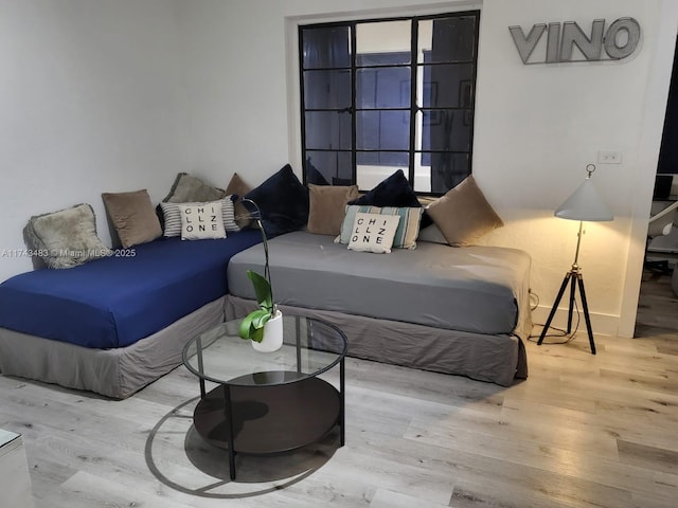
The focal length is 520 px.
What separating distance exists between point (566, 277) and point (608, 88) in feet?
4.02

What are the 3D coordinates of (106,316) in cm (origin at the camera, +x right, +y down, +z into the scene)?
(-121, 33, 270)

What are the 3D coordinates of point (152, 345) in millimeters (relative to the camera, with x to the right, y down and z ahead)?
(-1052, 515, 2922)

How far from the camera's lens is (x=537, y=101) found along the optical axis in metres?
3.46

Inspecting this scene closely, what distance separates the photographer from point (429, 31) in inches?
152

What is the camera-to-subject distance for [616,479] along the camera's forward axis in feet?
7.06

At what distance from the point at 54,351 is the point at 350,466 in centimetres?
177

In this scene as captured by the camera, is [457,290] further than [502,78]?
No

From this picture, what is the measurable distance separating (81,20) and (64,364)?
2.31 m

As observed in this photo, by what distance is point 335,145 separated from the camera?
437cm

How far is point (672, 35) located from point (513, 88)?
3.01 feet

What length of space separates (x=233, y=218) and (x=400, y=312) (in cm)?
179

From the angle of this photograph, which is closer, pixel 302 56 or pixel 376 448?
pixel 376 448

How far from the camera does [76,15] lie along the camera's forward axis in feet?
11.5

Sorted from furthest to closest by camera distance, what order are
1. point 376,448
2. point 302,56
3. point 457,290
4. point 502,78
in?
point 302,56, point 502,78, point 457,290, point 376,448

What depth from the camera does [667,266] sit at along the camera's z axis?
4.99 metres

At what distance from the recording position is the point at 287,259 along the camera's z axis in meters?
3.42

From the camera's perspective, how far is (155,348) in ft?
9.68

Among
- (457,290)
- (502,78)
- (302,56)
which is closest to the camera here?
(457,290)

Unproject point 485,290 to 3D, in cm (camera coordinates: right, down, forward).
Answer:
(81, 20, 286)

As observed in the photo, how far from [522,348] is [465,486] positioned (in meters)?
1.02

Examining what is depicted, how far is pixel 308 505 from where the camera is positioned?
204 centimetres

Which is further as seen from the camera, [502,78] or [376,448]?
[502,78]
